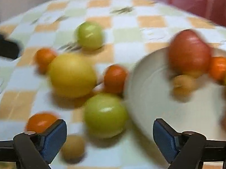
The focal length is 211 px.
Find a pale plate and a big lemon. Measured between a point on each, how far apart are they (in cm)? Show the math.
Pale plate: pixel (148, 90), depth ≈ 26.2 cm
Big lemon: pixel (71, 75), depth ≈ 23.8 cm
Difference across the image ≈ 9.4 cm
Depth difference = 26.2 - 23.8 = 2.4 cm
Total distance = √(difference across the image² + depth difference²) = √(9.4² + 2.4²) = 9.7 cm
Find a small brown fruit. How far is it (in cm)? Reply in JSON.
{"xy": [73, 146], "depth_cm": 19.4}
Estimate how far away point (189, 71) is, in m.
0.25
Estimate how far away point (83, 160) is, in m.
0.20
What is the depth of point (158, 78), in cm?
27.8
